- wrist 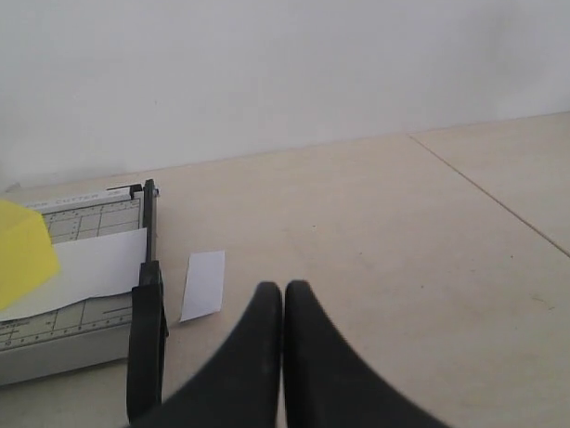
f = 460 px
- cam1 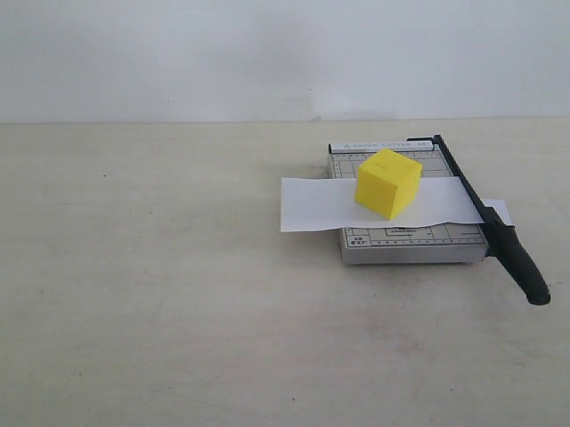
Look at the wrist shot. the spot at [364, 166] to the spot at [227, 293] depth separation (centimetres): 21.3
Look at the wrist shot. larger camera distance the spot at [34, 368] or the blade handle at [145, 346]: spot at [34, 368]
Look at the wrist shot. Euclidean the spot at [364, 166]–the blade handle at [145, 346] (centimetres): 42.9
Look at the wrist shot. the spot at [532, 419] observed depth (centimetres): 31.6
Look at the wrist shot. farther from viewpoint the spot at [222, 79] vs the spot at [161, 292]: spot at [222, 79]
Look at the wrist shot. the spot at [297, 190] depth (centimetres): 59.4
